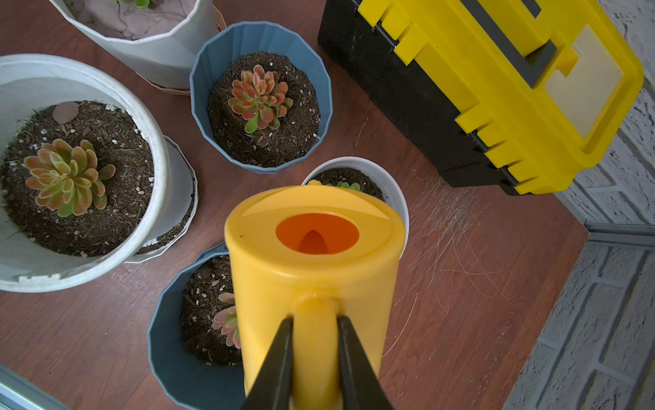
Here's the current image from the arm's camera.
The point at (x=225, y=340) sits twenty-five centimetres from the camera.
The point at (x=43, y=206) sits twenty centimetres from the camera.
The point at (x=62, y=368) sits twenty-nine centimetres from the camera.
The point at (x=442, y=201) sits forty centimetres from the camera.
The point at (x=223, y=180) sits thirty-three centimetres from the camera.
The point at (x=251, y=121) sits twenty-five centimetres from the camera.
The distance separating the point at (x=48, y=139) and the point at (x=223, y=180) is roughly seventeen centimetres.
